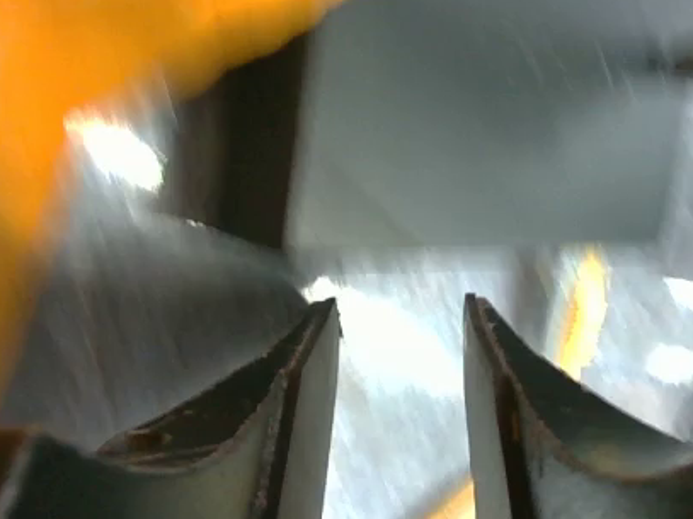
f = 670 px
Query: From where the camera is, is point (584, 380) the more distant one compared to the box at pixel (482, 108)?
Result: Yes.
Query: whats closer to the camera point (463, 504) or point (637, 511)
Result: Point (637, 511).
Query: Which is nearer to us in this shot, point (460, 484) or point (101, 227)?
Result: Point (101, 227).
